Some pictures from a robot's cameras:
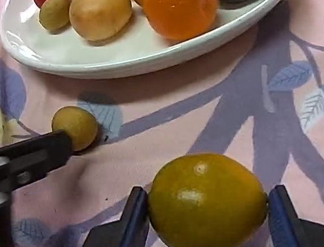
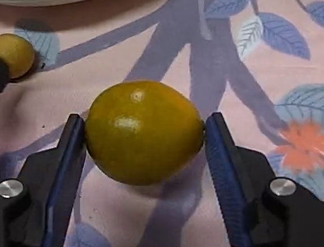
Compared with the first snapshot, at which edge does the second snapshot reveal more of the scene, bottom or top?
bottom

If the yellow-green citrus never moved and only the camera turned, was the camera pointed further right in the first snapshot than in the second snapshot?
no

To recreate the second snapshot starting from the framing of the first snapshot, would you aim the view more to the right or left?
right

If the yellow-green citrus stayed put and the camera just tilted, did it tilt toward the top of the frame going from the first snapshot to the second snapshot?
no

